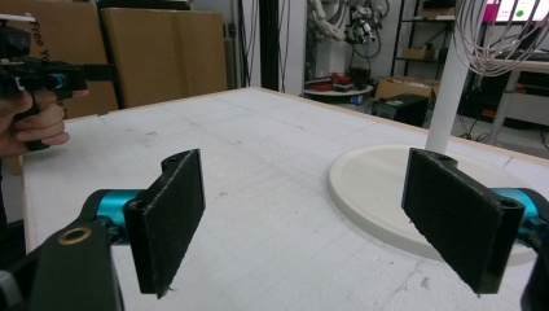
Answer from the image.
From the camera, how far is the spot at pixel 197,23, in m?
about 2.0 m
the depth at the spot at pixel 49,219, in m?
about 0.3 m
Farther one, the spot at pixel 474,80 or the spot at pixel 364,80?
the spot at pixel 364,80
The spot at pixel 48,42: how much farther than the spot at pixel 89,141, in m?
about 1.2 m
Estimate how far from the lens the spot at pixel 225,30 is. (in m)
about 2.3 m
How far apart, point to point, are the spot at pixel 89,141 and the spot at pixel 197,23, in m?
about 1.8 m
